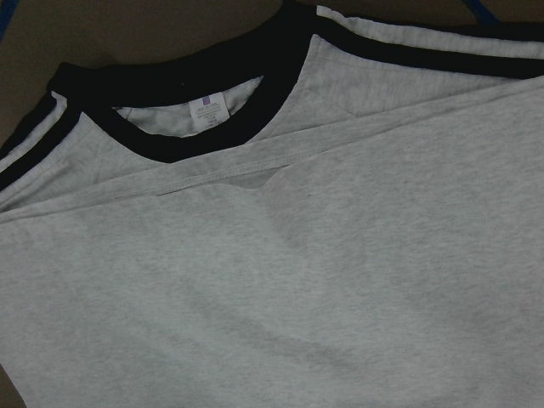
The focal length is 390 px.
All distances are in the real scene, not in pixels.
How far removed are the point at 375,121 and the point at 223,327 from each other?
208mm

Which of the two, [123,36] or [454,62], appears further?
[123,36]

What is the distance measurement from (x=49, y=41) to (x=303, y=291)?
0.863ft

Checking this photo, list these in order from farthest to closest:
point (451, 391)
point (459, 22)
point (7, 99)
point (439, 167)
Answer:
1. point (451, 391)
2. point (7, 99)
3. point (439, 167)
4. point (459, 22)

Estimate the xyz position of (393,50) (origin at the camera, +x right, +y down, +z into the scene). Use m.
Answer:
(0.076, -0.095, 0.246)

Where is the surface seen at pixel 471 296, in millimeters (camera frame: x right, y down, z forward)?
(147, 69, 291)

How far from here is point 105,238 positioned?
12.68 inches

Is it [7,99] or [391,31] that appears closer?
[391,31]

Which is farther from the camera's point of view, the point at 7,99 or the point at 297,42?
the point at 7,99

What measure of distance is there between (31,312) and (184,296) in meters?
0.153

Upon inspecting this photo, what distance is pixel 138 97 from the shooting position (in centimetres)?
28.1

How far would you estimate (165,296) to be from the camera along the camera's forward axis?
13.10 inches

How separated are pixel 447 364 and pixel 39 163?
1.183 ft

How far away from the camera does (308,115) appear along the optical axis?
26.8 centimetres

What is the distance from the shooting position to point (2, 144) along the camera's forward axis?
0.311 m

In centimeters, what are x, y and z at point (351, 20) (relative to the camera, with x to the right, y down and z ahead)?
(4.9, -11.4, 24.6)

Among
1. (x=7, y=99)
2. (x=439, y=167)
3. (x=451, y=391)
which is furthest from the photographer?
(x=451, y=391)

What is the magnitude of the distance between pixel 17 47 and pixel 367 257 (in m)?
0.299

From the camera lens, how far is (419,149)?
0.262 metres

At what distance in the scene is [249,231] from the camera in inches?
11.98

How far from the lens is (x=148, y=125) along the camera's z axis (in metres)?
0.288

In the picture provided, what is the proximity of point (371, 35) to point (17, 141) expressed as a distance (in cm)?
27.5

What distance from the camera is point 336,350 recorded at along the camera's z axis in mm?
328
